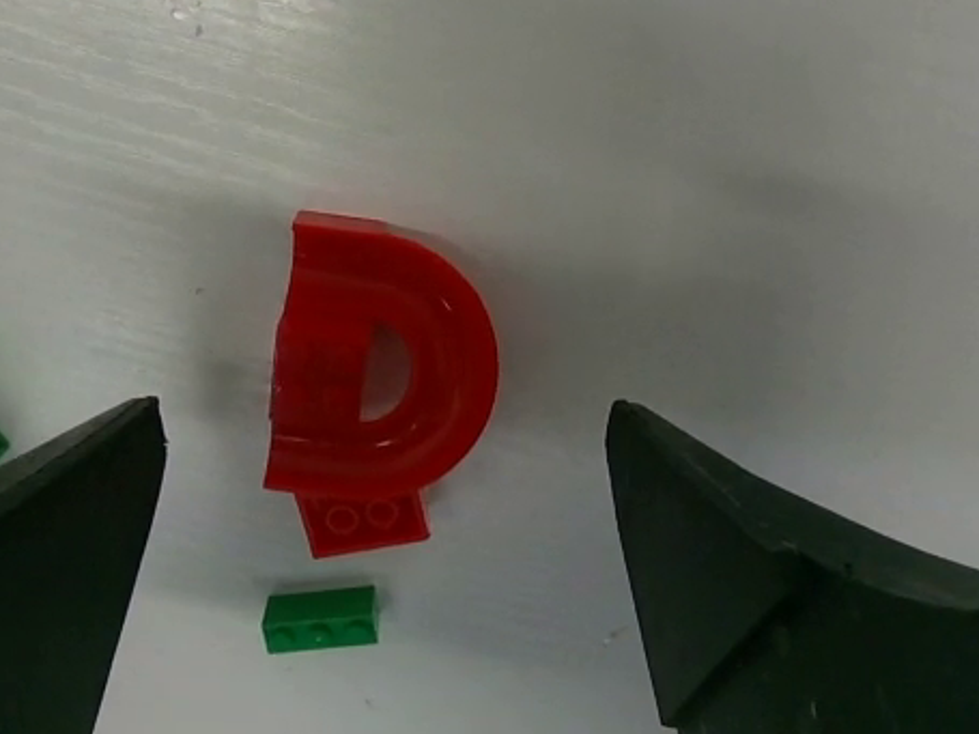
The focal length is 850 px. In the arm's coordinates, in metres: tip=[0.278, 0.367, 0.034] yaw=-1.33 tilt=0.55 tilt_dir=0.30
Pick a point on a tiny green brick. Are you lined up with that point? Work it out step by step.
Tiny green brick: pixel (321, 620)
Going straight down, the gripper lands at: (382, 417)
Offset right in the picture ≈ -0.013 m
Offset up in the picture ≈ -0.050 m
Picture right, in the arm's axes = (cos(yaw), sin(yaw)) = (cos(-1.33), sin(-1.33)) = (0.238, -0.971)
Picture up, in the arm's axes = (-sin(yaw), cos(yaw)) = (0.971, 0.238)
Move = offset right × picture right + offset up × picture up = -0.013 × (0.238, -0.971) + (-0.050) × (0.971, 0.238) = (-0.052, 0.001) m
New position = tip + move = (0.278, 0.367) + (-0.052, 0.001) = (0.226, 0.368) m
Distance to move = √((-0.052)² + 0.001²) = 0.052 m
Lined up (within 0.02 m)? 0.052 ≥ 0.02, so no
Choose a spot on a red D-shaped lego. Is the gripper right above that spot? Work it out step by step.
Red D-shaped lego: pixel (356, 470)
Going straight down, the gripper lands at: (382, 417)
Offset right in the picture ≈ -0.004 m
Offset up in the picture ≈ -0.009 m
Picture right, in the arm's axes = (cos(yaw), sin(yaw)) = (cos(-1.33), sin(-1.33)) = (0.238, -0.971)
Picture up, in the arm's axes = (-sin(yaw), cos(yaw)) = (0.971, 0.238)
Move = offset right × picture right + offset up × picture up = -0.004 × (0.238, -0.971) + (-0.009) × (0.971, 0.238) = (-0.010, 0.002) m
New position = tip + move = (0.278, 0.367) + (-0.010, 0.002) = (0.268, 0.369) m
Distance to move = √((-0.010)² + 0.002²) = 0.010 m
Lined up (within 0.02 m)? 0.010 < 0.02, so yes
